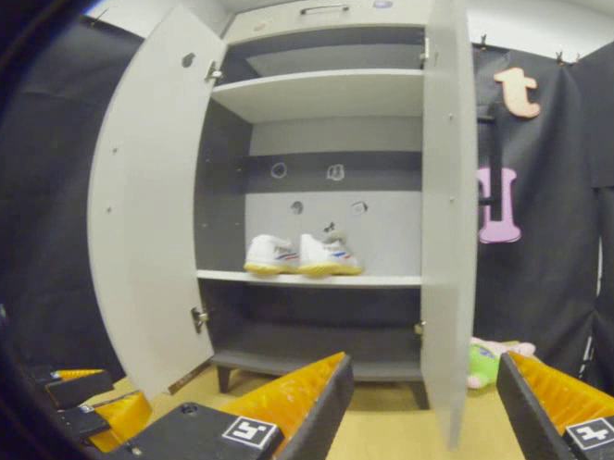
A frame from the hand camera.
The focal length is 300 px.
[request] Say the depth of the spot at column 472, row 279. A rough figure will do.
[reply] It's 0.22 meters away.
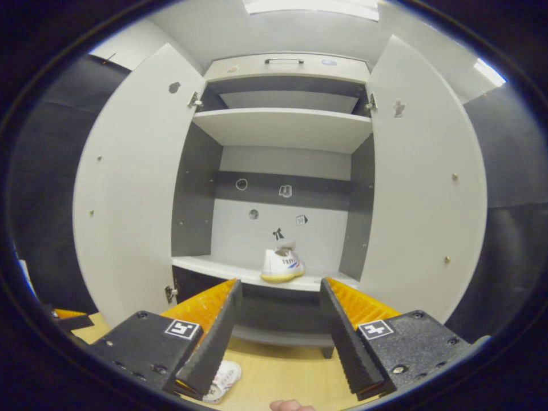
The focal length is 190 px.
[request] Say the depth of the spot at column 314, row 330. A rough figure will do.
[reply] It's 0.40 meters away.
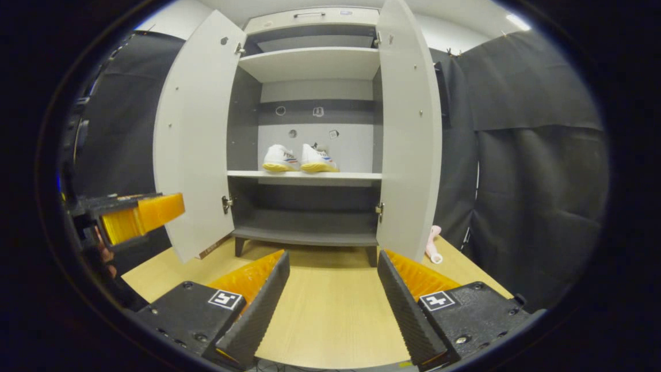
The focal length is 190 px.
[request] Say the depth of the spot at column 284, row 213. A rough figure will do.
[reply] It's 0.70 meters away.
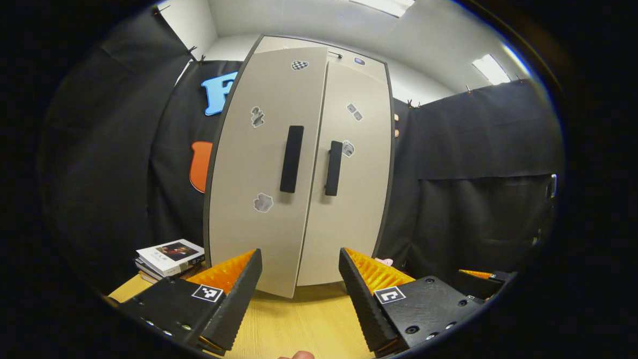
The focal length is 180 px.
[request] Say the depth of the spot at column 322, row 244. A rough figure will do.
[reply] It's 0.41 meters away.
